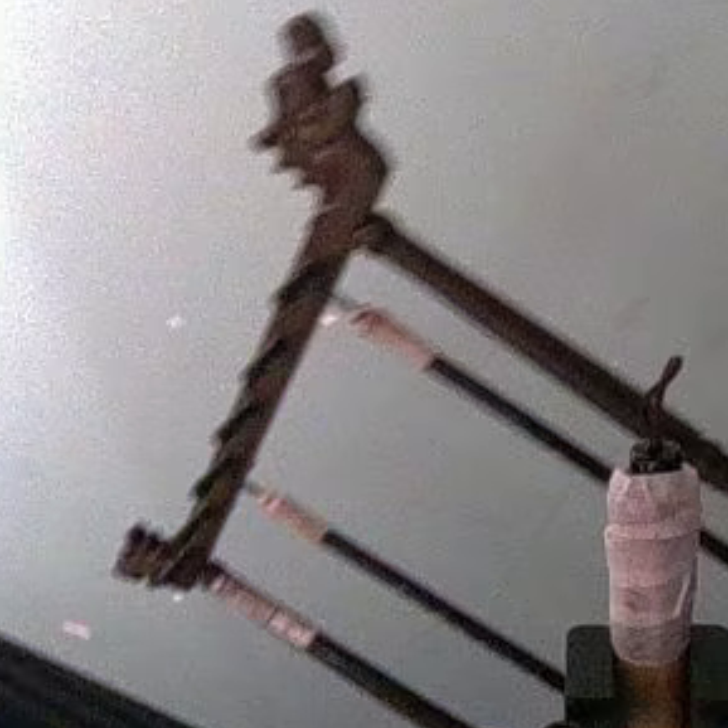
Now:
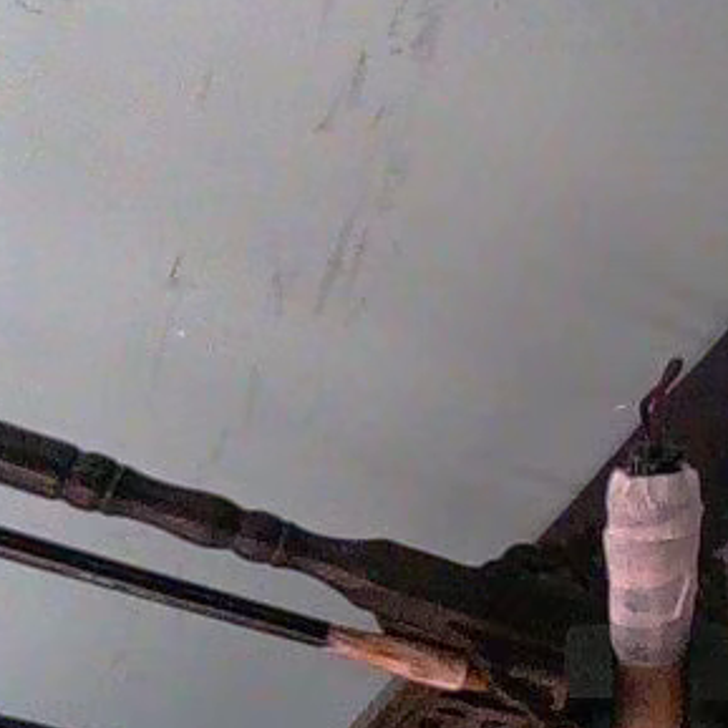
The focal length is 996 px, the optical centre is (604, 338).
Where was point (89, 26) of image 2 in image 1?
[660, 112]
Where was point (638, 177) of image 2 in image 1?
out of view
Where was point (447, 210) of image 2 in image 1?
out of view
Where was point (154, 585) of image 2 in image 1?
[725, 551]
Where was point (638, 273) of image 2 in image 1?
out of view
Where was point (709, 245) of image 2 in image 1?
out of view
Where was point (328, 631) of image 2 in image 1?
out of view
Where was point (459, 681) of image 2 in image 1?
out of view
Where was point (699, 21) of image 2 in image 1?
out of view
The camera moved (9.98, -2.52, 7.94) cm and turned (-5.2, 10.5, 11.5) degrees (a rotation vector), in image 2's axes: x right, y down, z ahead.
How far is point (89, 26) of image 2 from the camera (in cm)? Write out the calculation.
In image 1: (660, 112)
Lens distortion: small
Corrected for the turn = (660, 112) rotated by (5.2, -10.5, -11.5) degrees = (419, 24)
Shift in x = 419 - 89 = 330 px
Pixels from centre = 419 - 604 = -185 px
Depth = (focal length * move right - pixels from centre * move ahead) / shift = (996 * 9.98 - (-185) * 7.94) / 330 = (9940.08 - (-1468.9)) / 330 = 11408.98 / 330 = 34.6 cm
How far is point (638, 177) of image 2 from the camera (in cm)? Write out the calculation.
In image 1: out of view, so can't triangulate
Depth by eye ~ 38.2 cm
